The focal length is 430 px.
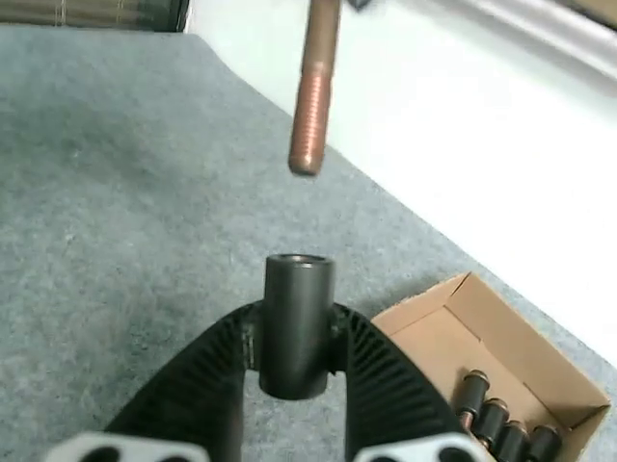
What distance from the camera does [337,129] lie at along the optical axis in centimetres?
62.1

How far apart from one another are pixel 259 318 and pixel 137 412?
4.3cm

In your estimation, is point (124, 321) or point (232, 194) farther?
point (232, 194)

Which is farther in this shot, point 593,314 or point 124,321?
point 593,314

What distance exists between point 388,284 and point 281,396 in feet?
1.11

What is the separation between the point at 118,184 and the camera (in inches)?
16.24

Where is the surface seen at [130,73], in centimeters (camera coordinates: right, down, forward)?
(-25.5, -21.4, 59.2)

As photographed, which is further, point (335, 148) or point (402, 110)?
point (335, 148)

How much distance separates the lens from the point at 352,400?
0.09 meters

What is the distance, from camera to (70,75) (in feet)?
1.74

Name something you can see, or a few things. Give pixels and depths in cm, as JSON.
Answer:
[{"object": "empty sleeve", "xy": [297, 308], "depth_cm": 11.5}]

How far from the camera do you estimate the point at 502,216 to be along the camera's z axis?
19.87 inches

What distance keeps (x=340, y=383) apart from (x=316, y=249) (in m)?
0.15

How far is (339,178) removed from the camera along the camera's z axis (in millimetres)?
574

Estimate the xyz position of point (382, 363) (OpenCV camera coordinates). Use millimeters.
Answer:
(15, 31, 102)

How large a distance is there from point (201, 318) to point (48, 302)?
0.10m

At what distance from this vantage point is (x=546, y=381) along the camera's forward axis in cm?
38.2

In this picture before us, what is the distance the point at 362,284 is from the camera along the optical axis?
42.8cm
